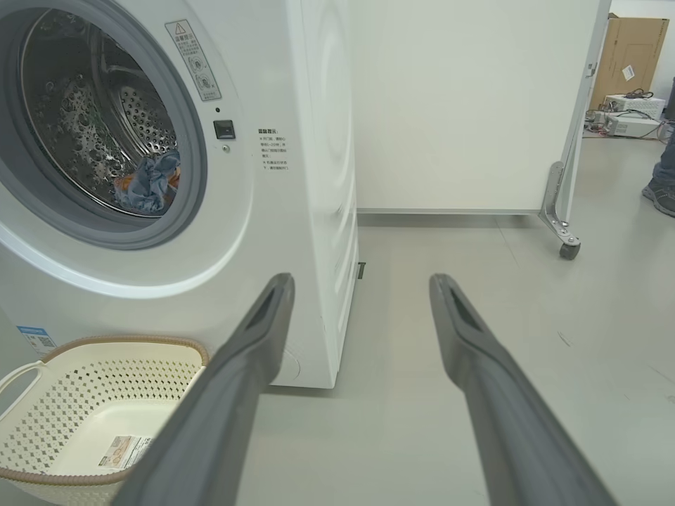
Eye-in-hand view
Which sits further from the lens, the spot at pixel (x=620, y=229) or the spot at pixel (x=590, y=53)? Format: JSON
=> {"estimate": "spot at pixel (x=620, y=229)"}
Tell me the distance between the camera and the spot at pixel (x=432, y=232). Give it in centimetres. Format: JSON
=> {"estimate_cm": 119.0}
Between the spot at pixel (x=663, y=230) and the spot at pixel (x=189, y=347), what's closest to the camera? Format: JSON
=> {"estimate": "spot at pixel (x=189, y=347)"}
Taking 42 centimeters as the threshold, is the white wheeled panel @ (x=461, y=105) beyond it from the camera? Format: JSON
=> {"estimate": true}
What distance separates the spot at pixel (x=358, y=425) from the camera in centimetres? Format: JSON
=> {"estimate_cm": 58.2}
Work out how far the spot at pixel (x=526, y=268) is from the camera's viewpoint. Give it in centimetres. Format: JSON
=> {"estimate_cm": 95.8}
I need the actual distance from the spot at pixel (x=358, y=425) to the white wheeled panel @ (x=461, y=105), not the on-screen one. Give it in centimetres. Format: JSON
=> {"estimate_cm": 85.6}
